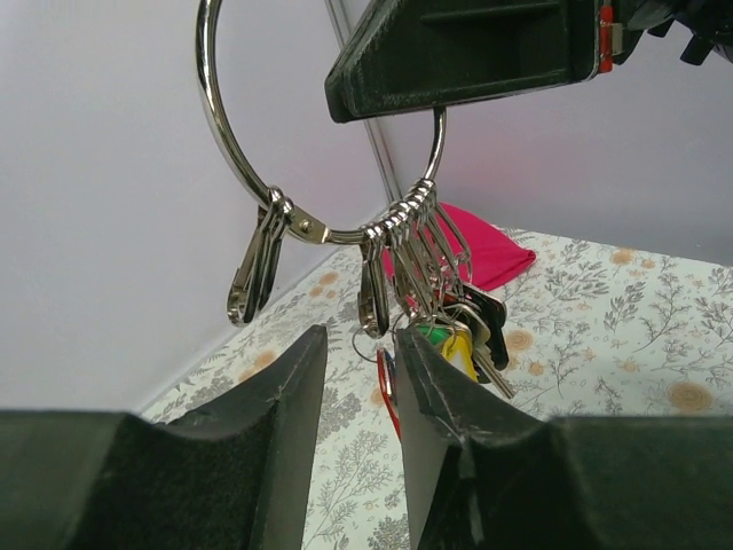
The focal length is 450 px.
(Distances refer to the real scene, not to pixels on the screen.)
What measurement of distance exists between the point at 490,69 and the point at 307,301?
2.405 feet

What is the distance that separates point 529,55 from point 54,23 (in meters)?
0.682

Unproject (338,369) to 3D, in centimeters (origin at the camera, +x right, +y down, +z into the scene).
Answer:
(-4.8, 13.5, 68.6)

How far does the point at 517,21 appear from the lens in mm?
142

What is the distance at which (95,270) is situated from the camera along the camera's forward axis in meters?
0.676

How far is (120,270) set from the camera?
70.1cm

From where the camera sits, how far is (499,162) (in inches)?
32.30

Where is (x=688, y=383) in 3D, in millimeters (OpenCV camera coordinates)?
(360, 115, 496)

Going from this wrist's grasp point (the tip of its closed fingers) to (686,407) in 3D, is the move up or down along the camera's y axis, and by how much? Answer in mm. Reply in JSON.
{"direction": "down", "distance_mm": 118}

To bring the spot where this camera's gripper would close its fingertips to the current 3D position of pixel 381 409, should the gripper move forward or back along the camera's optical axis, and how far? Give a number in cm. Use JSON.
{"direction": "forward", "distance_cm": 45.2}

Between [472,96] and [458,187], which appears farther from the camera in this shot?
[458,187]

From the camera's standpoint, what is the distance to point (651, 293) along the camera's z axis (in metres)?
0.609

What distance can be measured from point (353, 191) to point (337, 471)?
2.034 ft

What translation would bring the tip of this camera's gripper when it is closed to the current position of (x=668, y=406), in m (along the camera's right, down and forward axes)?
(0.332, 0.118, 0.334)

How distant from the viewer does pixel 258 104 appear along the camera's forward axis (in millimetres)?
789

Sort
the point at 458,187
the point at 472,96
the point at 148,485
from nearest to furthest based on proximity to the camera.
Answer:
the point at 148,485
the point at 472,96
the point at 458,187

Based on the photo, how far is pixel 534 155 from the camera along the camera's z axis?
766 millimetres

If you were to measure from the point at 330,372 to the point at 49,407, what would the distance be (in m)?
0.435

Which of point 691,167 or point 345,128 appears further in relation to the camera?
point 345,128

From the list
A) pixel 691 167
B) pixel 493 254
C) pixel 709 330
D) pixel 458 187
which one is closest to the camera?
pixel 709 330

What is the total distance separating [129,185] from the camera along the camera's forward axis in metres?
0.679

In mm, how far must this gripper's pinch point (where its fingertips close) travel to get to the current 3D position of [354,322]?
614

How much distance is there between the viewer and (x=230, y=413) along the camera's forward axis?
0.076 metres

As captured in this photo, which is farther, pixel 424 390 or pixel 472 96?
pixel 472 96

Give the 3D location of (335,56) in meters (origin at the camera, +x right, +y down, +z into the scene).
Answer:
(-0.068, -0.443, 0.873)

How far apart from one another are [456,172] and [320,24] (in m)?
0.383

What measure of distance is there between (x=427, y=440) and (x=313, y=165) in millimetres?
877
